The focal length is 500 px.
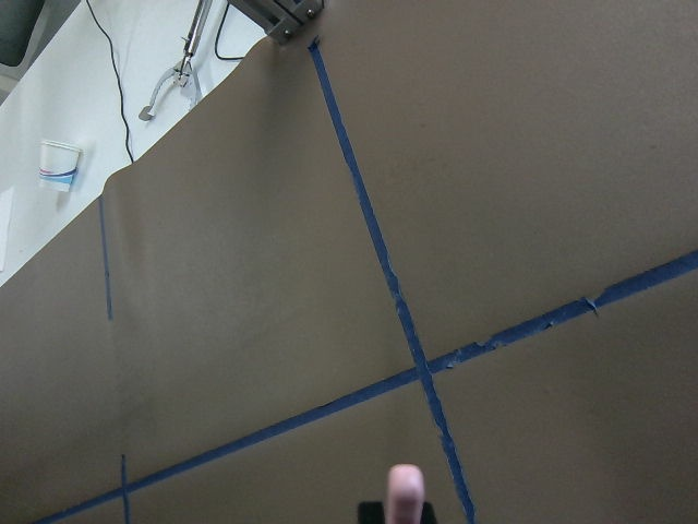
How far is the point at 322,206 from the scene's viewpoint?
468 millimetres

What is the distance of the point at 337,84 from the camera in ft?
1.592

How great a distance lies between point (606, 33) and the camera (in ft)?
1.129

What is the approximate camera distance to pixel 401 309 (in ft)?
1.308

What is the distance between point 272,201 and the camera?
0.509m

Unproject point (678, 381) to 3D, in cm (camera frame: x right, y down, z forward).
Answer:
(18.7, 6.9, 28.6)

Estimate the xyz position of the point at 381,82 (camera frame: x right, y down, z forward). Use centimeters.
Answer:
(2.8, -16.0, 45.4)

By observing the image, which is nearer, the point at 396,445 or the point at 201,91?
the point at 396,445

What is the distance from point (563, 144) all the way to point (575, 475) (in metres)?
0.215

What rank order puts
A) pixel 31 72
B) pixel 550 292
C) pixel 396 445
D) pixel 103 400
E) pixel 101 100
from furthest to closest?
pixel 31 72
pixel 101 100
pixel 103 400
pixel 396 445
pixel 550 292

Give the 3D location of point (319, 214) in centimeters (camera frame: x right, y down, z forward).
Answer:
(-2.9, -4.3, 46.9)

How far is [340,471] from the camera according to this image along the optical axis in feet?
1.328

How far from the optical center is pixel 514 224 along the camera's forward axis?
358 millimetres

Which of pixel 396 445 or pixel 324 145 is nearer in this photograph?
pixel 396 445

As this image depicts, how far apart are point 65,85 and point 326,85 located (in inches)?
35.39

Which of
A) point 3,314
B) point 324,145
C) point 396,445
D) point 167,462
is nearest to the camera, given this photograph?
point 396,445

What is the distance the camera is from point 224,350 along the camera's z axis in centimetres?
51.1

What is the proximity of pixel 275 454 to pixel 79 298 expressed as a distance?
42.2 centimetres

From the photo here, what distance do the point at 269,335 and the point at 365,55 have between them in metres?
0.278

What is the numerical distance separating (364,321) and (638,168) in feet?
0.738

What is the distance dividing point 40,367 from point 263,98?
523mm

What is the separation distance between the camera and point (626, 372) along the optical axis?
30.1 centimetres

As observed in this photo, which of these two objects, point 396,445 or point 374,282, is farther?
point 374,282
